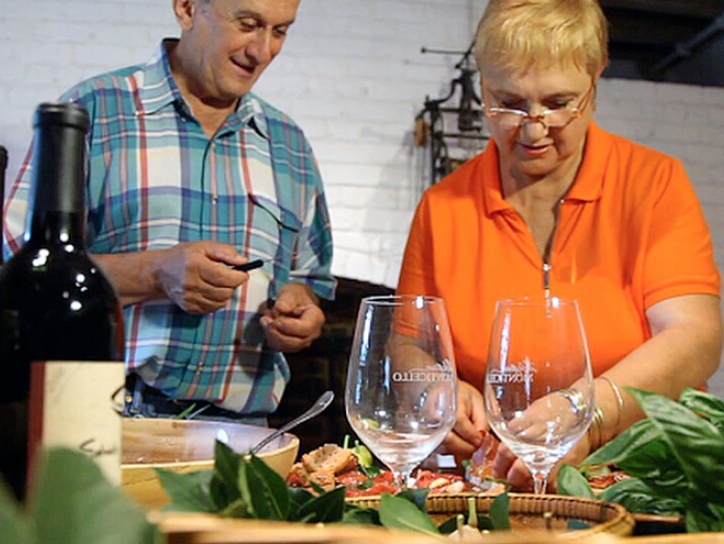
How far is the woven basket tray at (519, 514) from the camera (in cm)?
42.1
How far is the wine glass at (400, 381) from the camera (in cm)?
68.7
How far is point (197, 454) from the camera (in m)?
0.71
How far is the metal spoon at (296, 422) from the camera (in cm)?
79.7
